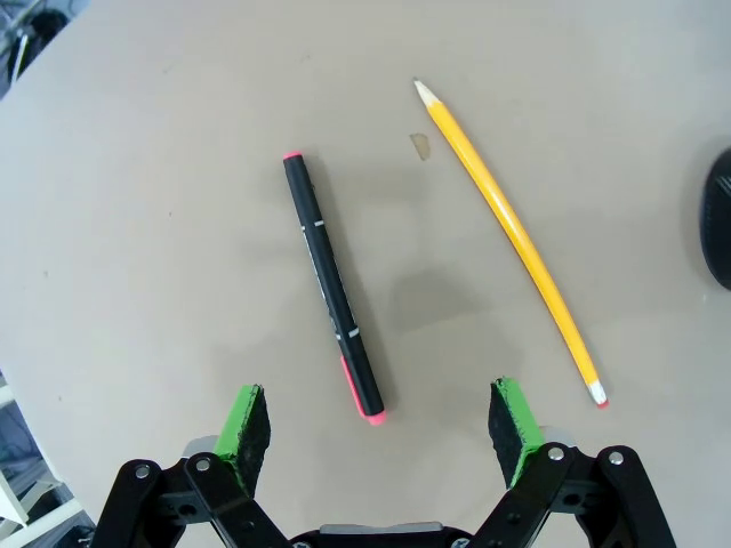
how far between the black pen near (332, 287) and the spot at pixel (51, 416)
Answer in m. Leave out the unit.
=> 0.260
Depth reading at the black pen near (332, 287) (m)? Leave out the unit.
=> 0.184
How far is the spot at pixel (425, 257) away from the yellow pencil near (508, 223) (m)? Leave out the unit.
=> 0.041
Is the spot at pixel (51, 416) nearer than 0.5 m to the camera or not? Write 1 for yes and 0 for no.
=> 1
